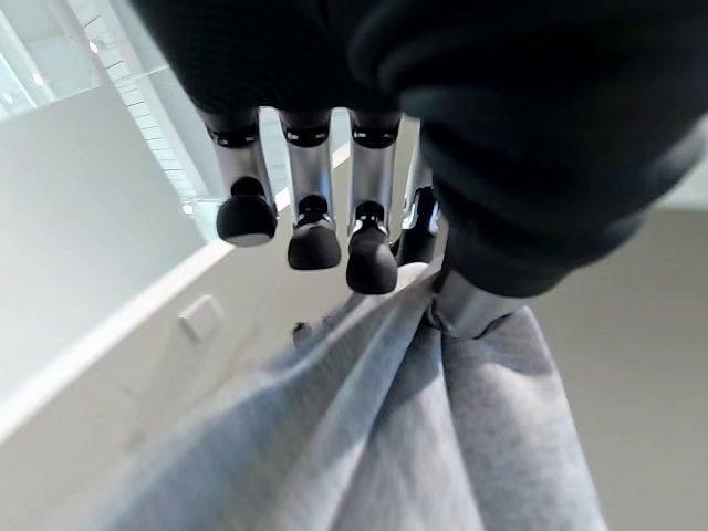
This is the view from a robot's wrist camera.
Along the viewing direction, how far away is point <645, 59>? Report lengths in centimeters. Just the number. 4.5
Depth estimate for point <462, 507>, please. Report lengths in centimeters. Just the number. 7.6
If I'm looking through this camera, how far away is point <513, 353>? Report lengths in centimeters. Just the number. 10.0
quick q: point <543, 351> under 5 centimetres from the cam? Nope
Who is nearer to the camera, point <200, 51> or point <111, 441>? point <200, 51>
Measure point <200, 51> to point <543, 351>, straight line. Report lengths in centimeters. Just the number. 11.3
From where this photo was taken, how far away is point <426, 498>? Report lengths in centimeters. Just the number. 7.5
Checking: how far is point <462, 507> from point <645, 59>? Report lengths in centimeters. Just the number. 8.5
